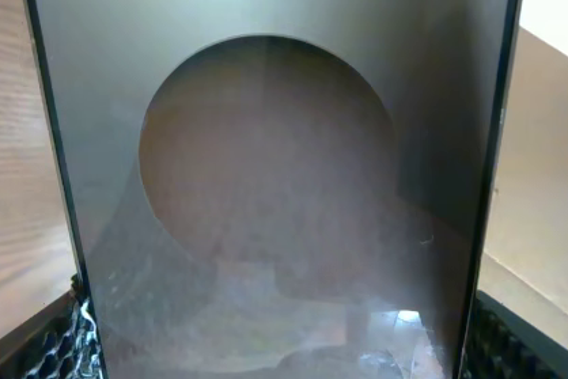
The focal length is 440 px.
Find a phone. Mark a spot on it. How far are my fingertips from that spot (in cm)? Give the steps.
Where the fingertips would meet: pixel (283, 314), depth ≈ 9.5 cm
Phone: pixel (272, 185), depth ≈ 8.0 cm
Forward = object depth − fingertip depth = 8.0 − 9.5 = -1.5 cm
Right of the fingertips ≈ -0.2 cm
Down from the fingertips ≈ -2.9 cm
Straight-line distance = √(forward² + right² + down²) = √((-1.5)² + (-0.2)² + (-2.9)²) = 3.3 cm
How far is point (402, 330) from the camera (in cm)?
8.6
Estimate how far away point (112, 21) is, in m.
0.069
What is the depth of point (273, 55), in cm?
7.2
